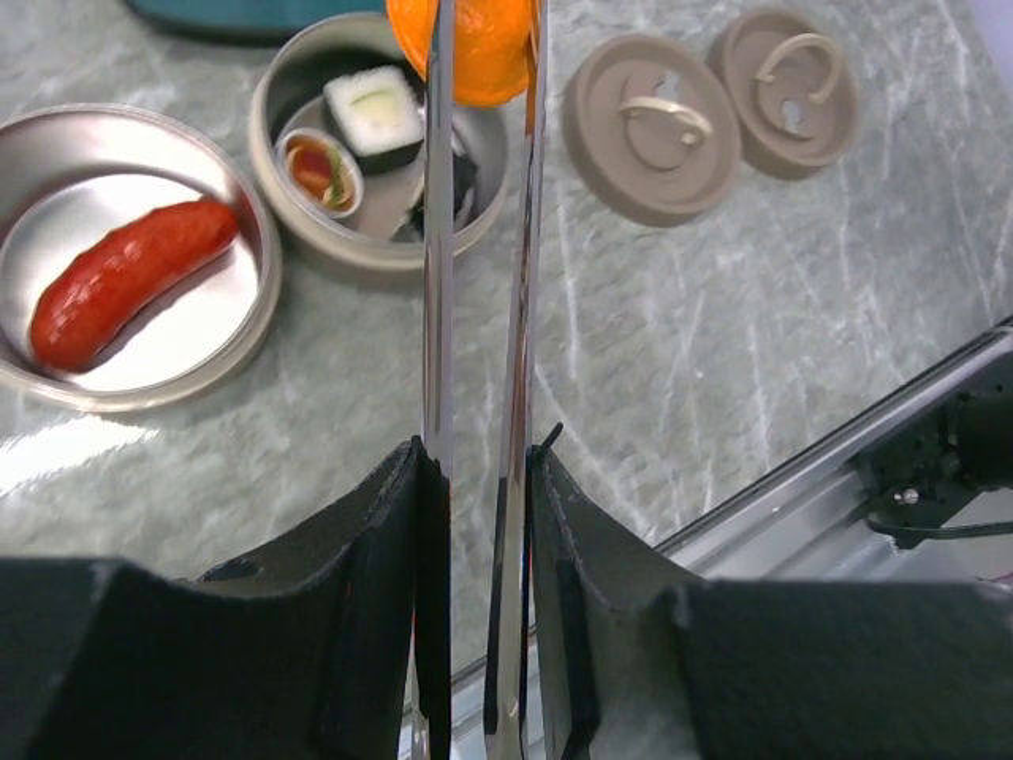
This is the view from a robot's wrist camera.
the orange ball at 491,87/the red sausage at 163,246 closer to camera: orange ball
